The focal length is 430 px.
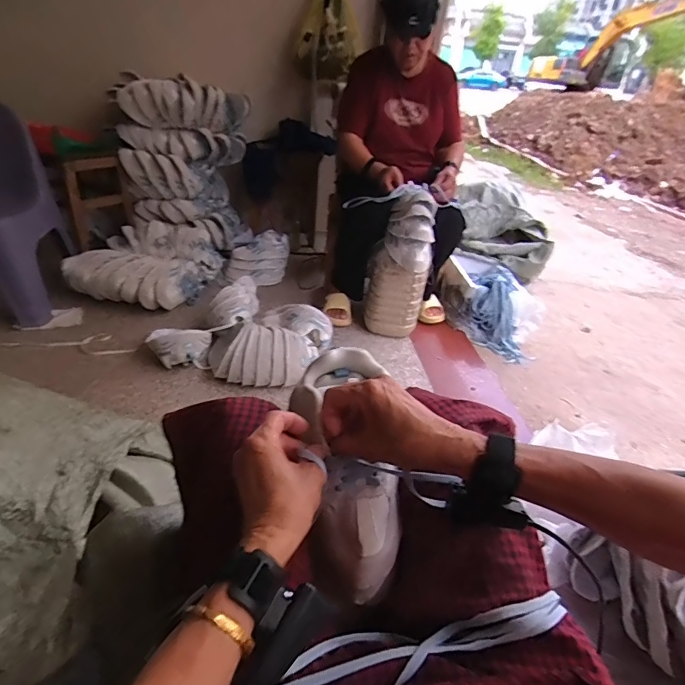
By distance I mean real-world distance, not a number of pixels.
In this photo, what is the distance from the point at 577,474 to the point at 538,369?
4.060ft

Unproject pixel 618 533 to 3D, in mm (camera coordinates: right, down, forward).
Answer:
(208, 144, 325)

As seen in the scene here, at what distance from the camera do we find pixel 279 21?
190.2 centimetres

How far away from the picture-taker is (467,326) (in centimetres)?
152.3

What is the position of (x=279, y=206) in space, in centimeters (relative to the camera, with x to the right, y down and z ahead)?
(-26.9, -57.9, 183.9)

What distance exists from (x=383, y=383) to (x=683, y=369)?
1796 mm

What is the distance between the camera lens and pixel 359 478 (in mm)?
438

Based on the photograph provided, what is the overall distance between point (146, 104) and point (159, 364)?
2.978 ft

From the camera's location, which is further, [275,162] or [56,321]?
[275,162]

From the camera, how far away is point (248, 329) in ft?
3.71

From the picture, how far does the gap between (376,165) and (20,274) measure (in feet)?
3.67

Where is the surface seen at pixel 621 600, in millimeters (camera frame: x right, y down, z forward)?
(486, 449, 750)

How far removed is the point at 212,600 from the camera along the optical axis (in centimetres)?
28.1

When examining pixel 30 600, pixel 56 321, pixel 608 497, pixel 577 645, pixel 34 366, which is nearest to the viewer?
pixel 608 497

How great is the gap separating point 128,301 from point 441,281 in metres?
1.11

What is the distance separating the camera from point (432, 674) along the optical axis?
0.33 meters

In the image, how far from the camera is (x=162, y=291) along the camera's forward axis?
141.2cm

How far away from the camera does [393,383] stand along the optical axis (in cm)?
40.9

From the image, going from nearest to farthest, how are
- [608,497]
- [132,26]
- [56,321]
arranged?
[608,497] < [56,321] < [132,26]

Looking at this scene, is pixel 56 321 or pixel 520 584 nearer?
pixel 520 584

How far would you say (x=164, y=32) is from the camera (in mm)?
2055

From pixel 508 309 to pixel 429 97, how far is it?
733mm

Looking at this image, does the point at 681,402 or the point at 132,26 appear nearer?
the point at 681,402
